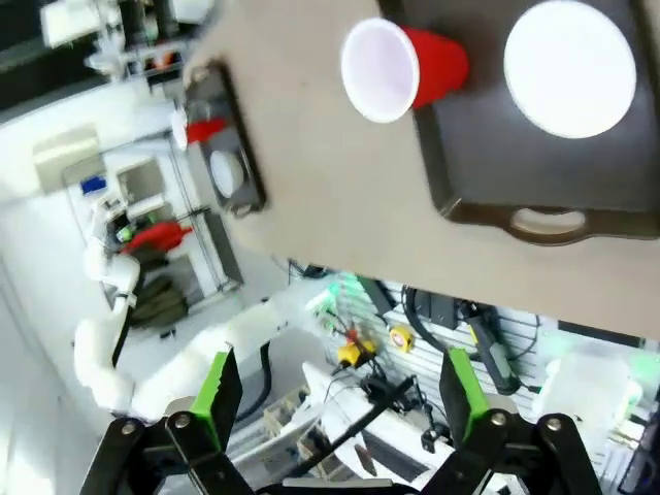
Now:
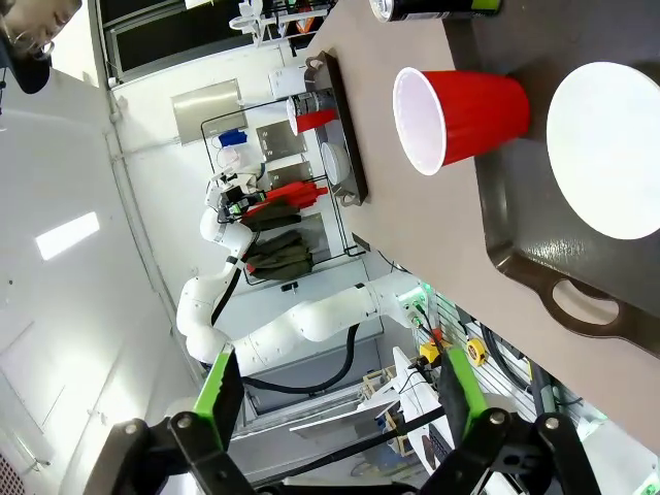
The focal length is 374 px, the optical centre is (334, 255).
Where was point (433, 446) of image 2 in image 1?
[371, 451]
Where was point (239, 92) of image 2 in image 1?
[98, 136]
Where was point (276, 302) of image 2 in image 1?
[160, 351]
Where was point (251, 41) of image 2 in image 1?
[108, 80]
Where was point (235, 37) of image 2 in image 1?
[90, 79]
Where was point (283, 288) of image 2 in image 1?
[162, 336]
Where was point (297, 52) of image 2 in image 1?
[154, 90]
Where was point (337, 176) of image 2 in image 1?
[232, 185]
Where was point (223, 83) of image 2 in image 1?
[81, 127]
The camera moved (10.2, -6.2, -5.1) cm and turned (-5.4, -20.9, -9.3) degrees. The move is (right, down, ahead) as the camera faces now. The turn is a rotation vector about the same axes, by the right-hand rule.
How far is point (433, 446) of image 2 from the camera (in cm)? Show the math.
Match in image 1: (371, 451)
Lens distortion: too large to triangulate
Depth by eye ≈ 119.7 cm
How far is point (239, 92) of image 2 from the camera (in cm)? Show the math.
Match in image 1: (98, 136)
Lens distortion: too large to triangulate
Depth by eye ≈ 339.8 cm
